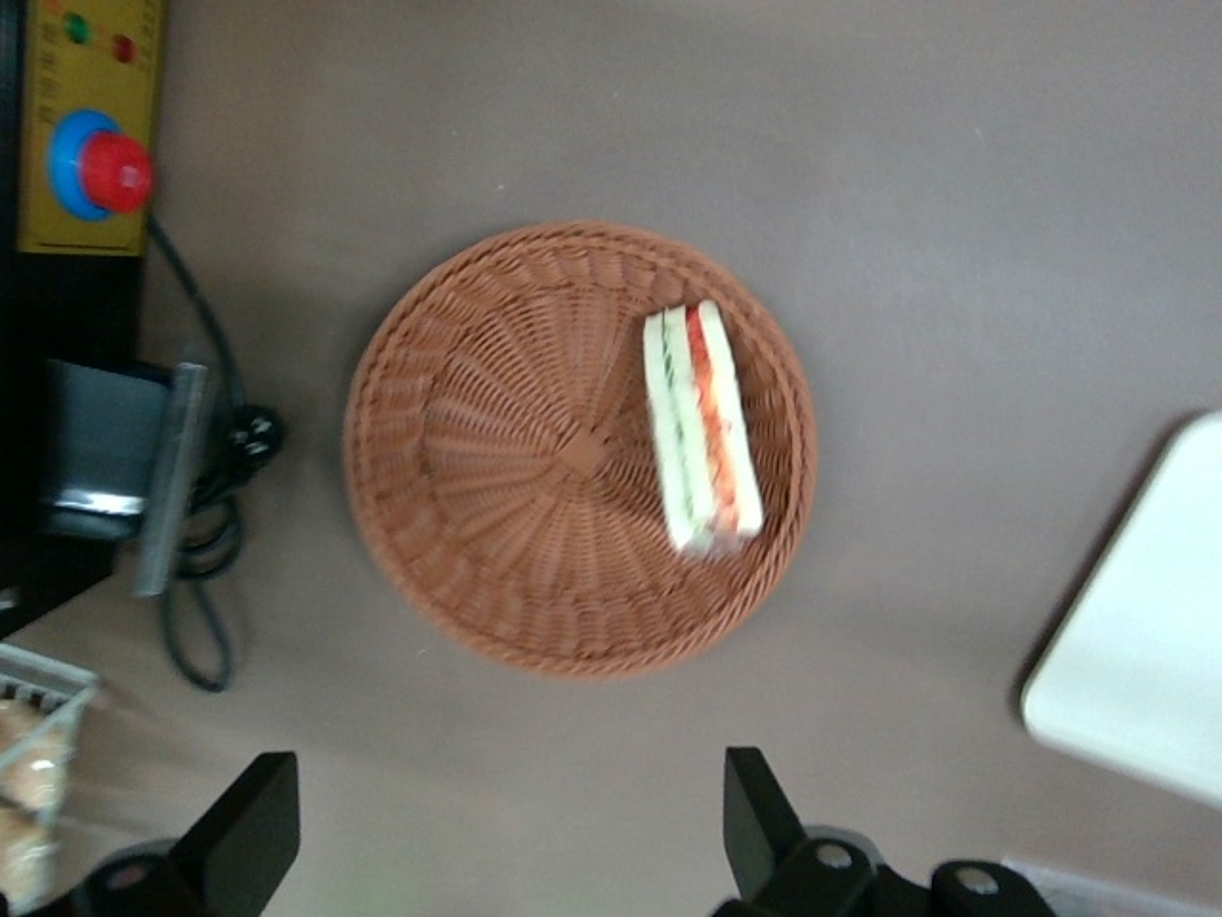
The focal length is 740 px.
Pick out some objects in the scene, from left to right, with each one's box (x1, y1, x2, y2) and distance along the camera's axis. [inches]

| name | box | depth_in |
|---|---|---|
| brown wicker basket | [346, 222, 815, 678] | 19.4 |
| wrapped sandwich | [643, 300, 764, 556] | 15.3 |

